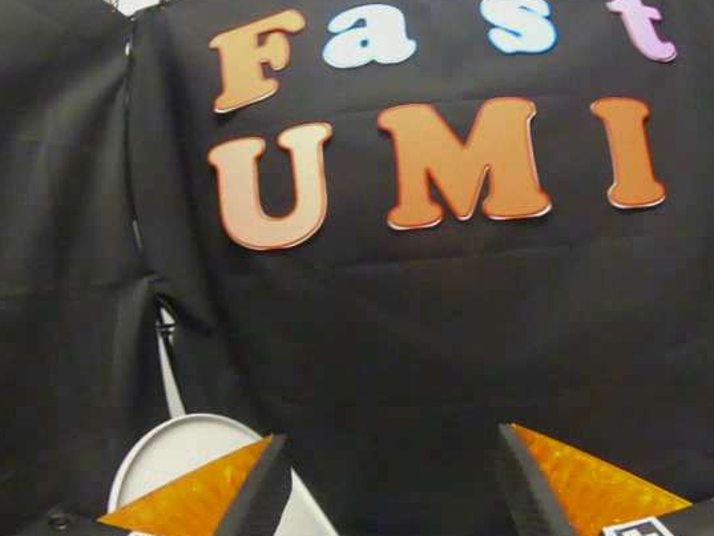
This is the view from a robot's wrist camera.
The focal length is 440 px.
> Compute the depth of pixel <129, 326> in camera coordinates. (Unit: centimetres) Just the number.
112.9
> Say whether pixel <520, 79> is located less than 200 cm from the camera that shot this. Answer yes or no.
Yes
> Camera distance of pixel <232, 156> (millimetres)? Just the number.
1190
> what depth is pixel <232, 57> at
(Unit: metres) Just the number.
1.211
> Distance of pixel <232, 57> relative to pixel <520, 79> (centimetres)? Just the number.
88.8
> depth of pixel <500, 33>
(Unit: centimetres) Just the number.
105.4
